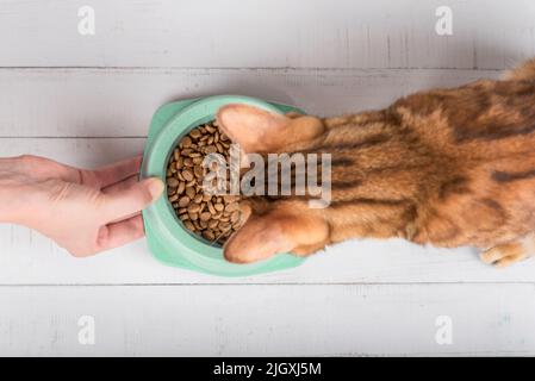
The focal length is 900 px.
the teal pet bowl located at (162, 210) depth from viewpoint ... 85.5 cm
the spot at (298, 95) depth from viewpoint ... 93.6 cm
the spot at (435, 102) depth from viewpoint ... 79.2 cm
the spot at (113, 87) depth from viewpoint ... 92.9 cm
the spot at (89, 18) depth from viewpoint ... 93.0 cm
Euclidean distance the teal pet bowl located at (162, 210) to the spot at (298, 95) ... 19.4 cm
